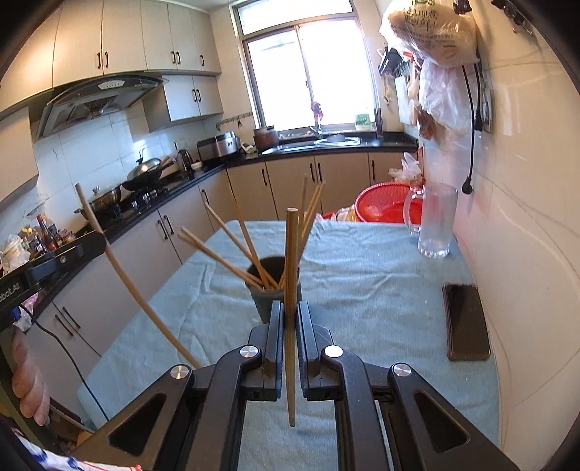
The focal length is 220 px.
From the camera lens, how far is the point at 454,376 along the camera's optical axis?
20.6 centimetres

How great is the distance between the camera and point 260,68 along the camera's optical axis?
1633mm

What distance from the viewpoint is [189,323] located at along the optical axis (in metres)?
0.389

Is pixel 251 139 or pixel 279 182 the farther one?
pixel 251 139

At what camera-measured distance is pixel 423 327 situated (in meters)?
0.292

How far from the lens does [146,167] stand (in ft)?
3.872

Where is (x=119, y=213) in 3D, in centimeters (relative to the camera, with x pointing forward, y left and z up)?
(107.5, 102.2, 22.6)

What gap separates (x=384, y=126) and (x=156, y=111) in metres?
1.870

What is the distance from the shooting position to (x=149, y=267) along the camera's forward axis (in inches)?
41.91

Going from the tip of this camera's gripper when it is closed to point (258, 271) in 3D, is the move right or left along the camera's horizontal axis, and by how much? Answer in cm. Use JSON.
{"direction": "left", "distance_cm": 4.3}

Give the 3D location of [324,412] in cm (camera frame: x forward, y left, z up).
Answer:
(22.3, -4.9, -20.4)

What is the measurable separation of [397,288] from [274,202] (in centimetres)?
145.0

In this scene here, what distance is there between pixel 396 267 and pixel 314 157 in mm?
1197

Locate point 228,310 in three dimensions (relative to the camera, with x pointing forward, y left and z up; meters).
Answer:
(0.408, 0.111, -0.116)

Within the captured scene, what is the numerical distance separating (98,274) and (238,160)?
130.5 centimetres

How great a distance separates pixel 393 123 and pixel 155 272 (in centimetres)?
204.2

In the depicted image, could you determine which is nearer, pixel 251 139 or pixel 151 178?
pixel 151 178

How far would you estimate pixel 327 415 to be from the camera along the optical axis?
219mm

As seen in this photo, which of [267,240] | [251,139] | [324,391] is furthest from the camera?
[251,139]

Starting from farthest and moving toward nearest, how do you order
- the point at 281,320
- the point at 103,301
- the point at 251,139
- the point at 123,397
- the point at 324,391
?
the point at 251,139, the point at 103,301, the point at 123,397, the point at 281,320, the point at 324,391

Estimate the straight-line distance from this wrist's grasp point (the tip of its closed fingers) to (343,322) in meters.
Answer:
0.245

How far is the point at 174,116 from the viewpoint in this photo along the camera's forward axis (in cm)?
134.4

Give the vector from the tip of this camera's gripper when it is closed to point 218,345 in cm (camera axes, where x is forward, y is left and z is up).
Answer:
(21.2, 11.7, -12.5)

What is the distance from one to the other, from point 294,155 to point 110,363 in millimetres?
1510

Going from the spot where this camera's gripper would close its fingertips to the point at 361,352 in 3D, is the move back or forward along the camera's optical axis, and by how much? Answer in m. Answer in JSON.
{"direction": "forward", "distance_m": 0.158}

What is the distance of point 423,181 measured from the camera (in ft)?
3.453

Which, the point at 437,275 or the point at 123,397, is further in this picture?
the point at 437,275
